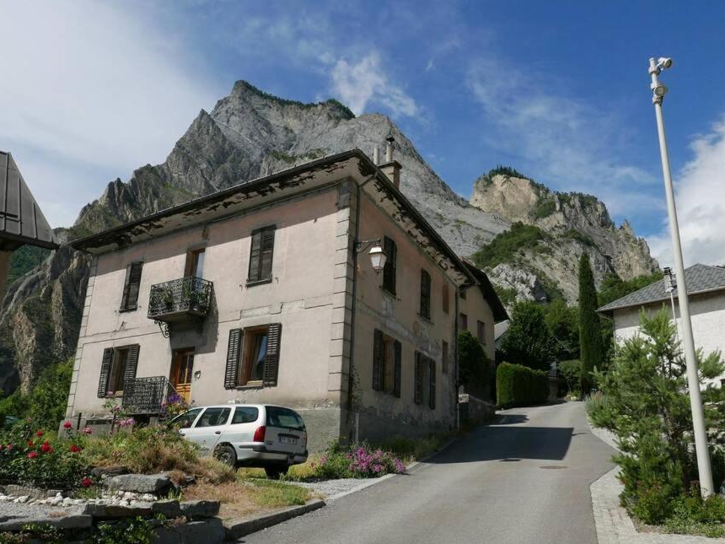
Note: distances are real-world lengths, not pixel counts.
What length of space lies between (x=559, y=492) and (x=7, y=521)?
9266 millimetres

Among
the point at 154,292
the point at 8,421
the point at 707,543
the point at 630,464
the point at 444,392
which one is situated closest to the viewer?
the point at 707,543

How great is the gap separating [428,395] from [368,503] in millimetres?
11537

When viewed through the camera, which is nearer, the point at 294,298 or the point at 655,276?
the point at 294,298

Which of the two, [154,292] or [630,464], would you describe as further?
[154,292]

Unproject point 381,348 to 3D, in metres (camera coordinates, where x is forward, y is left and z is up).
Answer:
(17.99, -0.57, -2.30)

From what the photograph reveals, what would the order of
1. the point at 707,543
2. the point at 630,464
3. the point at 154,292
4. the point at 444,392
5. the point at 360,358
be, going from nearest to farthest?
the point at 707,543, the point at 630,464, the point at 360,358, the point at 154,292, the point at 444,392

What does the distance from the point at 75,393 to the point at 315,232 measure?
37.6 feet

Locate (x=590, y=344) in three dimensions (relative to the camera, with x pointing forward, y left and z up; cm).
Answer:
(4472, -1706, -543)

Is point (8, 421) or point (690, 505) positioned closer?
point (690, 505)

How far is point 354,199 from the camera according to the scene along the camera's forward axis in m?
17.0

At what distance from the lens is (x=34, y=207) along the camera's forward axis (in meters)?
10.8

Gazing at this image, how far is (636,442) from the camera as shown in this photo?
9.42m

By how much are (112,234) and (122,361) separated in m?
4.73

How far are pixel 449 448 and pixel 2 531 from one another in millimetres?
15655

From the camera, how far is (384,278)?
1881cm

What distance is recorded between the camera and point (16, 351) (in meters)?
77.5

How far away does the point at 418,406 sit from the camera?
20.6 meters

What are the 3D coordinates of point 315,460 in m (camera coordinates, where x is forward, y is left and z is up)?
(13.69, 1.07, -4.31)

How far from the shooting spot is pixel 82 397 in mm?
21368

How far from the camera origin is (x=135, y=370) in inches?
791

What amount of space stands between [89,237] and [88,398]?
5969 millimetres

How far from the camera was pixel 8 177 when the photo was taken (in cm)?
1145
